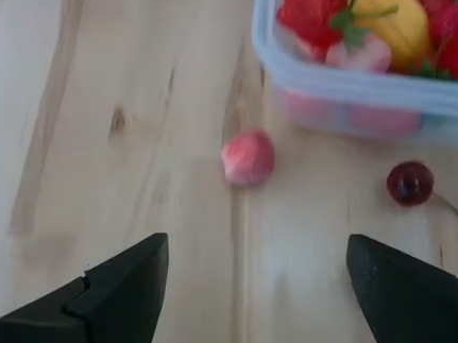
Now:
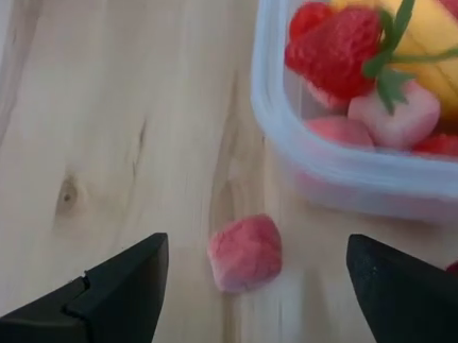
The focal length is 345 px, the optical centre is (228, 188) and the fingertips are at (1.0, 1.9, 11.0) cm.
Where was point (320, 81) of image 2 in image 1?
[302, 33]
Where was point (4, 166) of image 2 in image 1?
[70, 99]
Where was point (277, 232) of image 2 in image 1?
[272, 143]
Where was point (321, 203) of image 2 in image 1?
[306, 127]
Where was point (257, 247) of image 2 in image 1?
[256, 147]
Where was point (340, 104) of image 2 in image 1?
[320, 53]
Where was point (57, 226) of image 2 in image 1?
[113, 142]
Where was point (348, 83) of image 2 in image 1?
[320, 33]
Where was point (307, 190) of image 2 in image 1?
[295, 116]
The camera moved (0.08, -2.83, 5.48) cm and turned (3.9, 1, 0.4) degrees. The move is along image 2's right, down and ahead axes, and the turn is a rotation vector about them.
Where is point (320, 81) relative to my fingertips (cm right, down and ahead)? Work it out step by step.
In image 1: (302, 33)
Lens distortion: small
Without the rotation = (302, 33) rotated by (-3.9, -1, -0.4) degrees = (293, 60)
Shift in x = 293 − 320 = -27 px
Pixels from centre = 293 − 228 = 65 px
Depth = (focal length × move right − pixels from centre × move ahead) / shift = (345 × 0.08 − 65 × 5.48) / (-27) = (27.6 − 356.2) / (-27) = -328.6 / (-27) = 12.2 cm
Right of the camera = (x − centre x) × depth / focal length = (320 − 228) × 12.2 / 345 = 3.3 cm
Down from the camera = (y − centre y) × depth / focal length = (81 − 188) × 12.2 / 345 = -3.8 cm
Offset = (right, down, depth) − fingertips = (3.3, -3.8, 12.2) − (1.0, 1.9, 11.0) = (2.3, -5.7, 1.2) cm
Between the fingers? no
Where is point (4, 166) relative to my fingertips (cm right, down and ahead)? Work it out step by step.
In image 1: (70, 99)
Lens distortion: small
Without the rotation = (70, 99) rotated by (-3.9, -1, -0.4) degrees = (65, 124)
Shift in x = 65 − 4 = 61 px
Pixels from centre = 65 − 228 = -163 px
Depth = (focal length × move right − pixels from centre × move ahead) / shift = (345 × 0.08 − (-163) × 5.48) / 61 = (27.6 − (-893.24)) / 61 = 920.84 / 61 = 15.1 cm
Right of the camera = (x − centre x) × depth / focal length = (4 − 228) × 15.1 / 345 = -9.8 cm
Down from the camera = (y − centre y) × depth / focal length = (166 − 188) × 15.1 / 345 = -1.0 cm
Offset = (right, down, depth) − fingertips = (-9.8, -1.0, 15.1) − (1.0, 1.9, 11.0) = (-10.8, -2.9, 4.1) cm
Between the fingers? no
